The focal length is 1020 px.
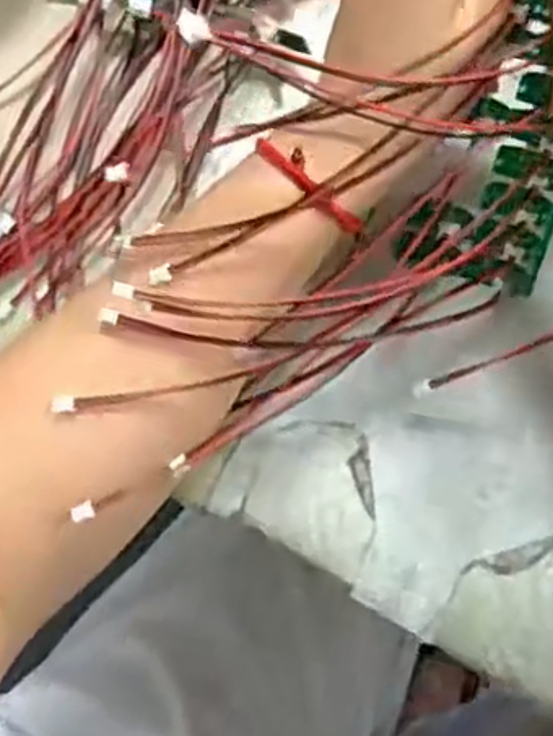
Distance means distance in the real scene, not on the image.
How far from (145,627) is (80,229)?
0.255 metres

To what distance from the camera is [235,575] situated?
1.958 feet

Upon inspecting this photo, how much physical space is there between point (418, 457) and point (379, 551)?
0.039 m

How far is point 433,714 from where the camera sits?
0.697 metres

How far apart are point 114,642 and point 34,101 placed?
30.8 cm

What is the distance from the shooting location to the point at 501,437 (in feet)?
1.386

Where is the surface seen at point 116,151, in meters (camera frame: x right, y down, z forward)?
(-0.073, -0.100, 0.468)

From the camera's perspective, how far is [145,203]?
0.464 m

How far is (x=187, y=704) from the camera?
57.2cm

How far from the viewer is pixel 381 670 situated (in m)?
0.655

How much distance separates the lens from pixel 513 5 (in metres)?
0.379

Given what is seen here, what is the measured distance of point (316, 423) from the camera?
42.9cm

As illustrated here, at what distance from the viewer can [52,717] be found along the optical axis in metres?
0.602

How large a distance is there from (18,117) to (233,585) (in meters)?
0.277

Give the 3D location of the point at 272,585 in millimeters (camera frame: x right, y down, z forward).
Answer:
(0, 115, 586)

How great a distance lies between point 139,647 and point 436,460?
0.259 m

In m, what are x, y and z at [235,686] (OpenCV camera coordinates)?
(-0.020, 0.163, 0.575)

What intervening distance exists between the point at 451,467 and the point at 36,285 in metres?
0.193
